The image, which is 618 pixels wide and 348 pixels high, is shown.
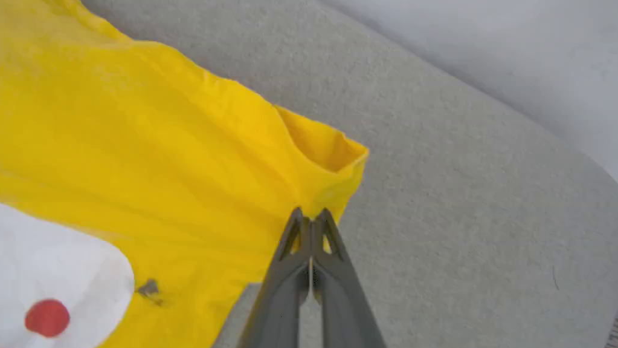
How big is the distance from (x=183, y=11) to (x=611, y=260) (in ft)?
1.464

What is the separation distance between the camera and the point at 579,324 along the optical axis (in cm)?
26.8

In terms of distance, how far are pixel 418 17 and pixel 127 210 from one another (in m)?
0.309

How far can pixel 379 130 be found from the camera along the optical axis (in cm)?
22.1

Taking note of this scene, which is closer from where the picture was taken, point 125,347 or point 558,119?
point 125,347

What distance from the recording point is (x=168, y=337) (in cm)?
16.7

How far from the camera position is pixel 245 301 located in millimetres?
184

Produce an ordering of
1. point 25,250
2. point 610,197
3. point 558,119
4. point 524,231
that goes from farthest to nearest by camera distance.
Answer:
point 558,119, point 610,197, point 524,231, point 25,250

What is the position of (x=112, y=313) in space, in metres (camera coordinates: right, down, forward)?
(-0.110, 0.078, 0.163)

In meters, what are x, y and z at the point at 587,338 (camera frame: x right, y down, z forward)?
(0.266, 0.156, 0.268)

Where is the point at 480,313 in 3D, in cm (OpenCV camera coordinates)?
(13.7, 11.2, 23.3)

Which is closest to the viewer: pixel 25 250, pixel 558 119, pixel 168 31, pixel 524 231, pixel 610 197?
pixel 25 250

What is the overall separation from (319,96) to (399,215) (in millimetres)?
103

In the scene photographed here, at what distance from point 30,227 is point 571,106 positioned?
1.651 ft

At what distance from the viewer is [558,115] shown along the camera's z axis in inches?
14.25

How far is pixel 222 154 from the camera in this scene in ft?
0.562

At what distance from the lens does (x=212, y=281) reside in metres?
0.177

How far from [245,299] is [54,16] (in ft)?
0.692

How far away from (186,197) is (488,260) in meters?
0.232

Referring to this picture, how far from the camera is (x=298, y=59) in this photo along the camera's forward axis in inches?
8.42

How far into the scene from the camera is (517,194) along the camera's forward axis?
251 mm

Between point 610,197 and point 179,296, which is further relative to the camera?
point 610,197

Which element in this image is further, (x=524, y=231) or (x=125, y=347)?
(x=524, y=231)
